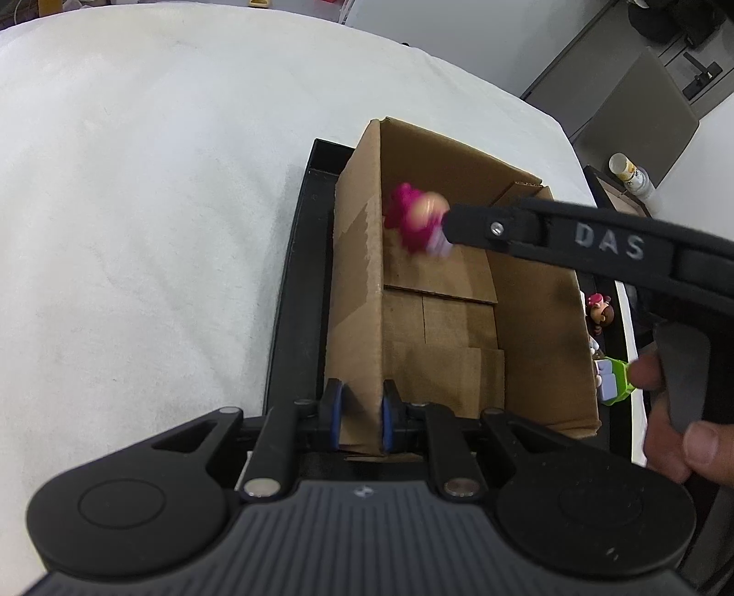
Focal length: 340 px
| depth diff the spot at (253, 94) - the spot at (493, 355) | 2.2 inches |
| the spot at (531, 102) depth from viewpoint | 50.3 inches |
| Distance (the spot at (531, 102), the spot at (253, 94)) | 60.6 inches |
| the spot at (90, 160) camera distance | 8.3 inches |
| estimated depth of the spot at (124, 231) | 8.1 inches |
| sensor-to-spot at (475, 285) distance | 10.6 inches |
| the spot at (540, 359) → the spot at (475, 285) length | 3.3 inches |
